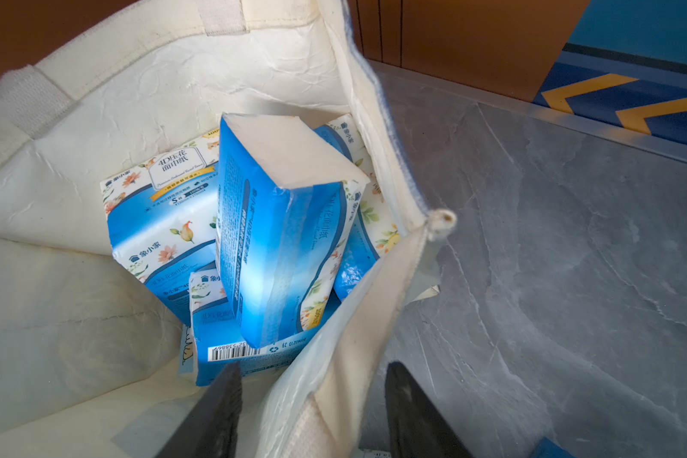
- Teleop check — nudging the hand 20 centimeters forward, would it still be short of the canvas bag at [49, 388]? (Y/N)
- N
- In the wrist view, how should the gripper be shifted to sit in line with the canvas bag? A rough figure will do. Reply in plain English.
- 20 centimeters to the left and 12 centimeters down, then it's aligned.
